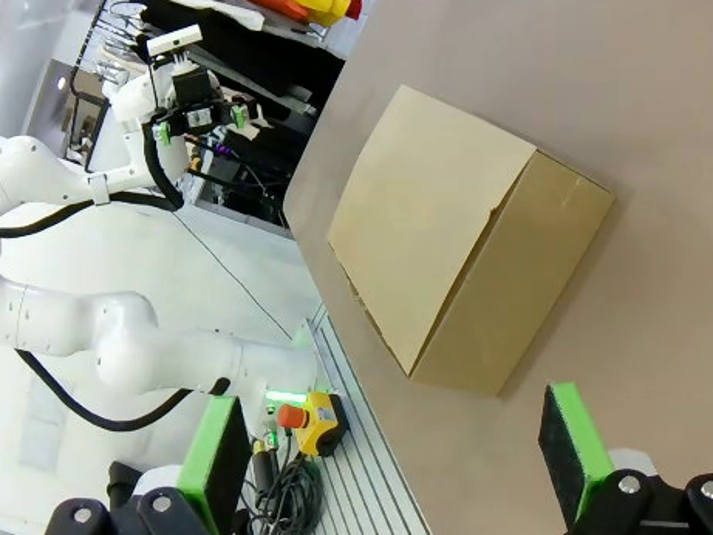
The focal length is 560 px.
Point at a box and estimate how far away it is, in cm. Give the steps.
Position in the image: (461, 232)
Edges: (388, 347), (512, 134)
Span in pixels = sqrt((512 - 388)**2 + (347 - 134)**2) = 246 px
Real span ~ 17.8 cm
Depth = focal length * real span / span in pixels = 560 * 17.8 / 246 = 40.5 cm
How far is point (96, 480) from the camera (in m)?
2.184
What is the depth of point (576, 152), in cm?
42.7
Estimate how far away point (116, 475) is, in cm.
209.7
